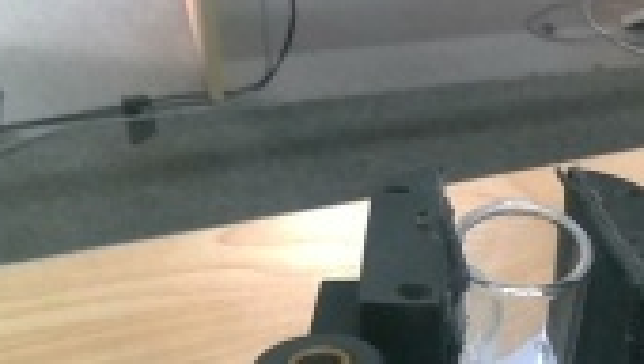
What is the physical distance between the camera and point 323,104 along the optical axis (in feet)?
5.119

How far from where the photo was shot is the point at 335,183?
4.534ft

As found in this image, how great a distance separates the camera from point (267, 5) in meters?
1.694

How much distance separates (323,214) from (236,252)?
0.126ft

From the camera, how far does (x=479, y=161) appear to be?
1423 millimetres

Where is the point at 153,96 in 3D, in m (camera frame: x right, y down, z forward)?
(-0.310, -0.158, 1.596)

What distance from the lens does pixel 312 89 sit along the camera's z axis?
1.598 meters

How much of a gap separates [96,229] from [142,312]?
1.051 m

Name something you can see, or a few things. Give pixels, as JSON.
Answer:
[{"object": "clear glass test tube", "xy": [517, 343]}]

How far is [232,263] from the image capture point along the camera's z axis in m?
0.304

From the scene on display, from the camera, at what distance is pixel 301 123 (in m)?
1.516

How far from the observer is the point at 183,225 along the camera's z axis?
1302mm

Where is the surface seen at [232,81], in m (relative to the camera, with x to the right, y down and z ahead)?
(-0.164, -0.189, 1.608)

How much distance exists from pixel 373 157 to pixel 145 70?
1.706 ft

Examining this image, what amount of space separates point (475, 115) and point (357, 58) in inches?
11.55
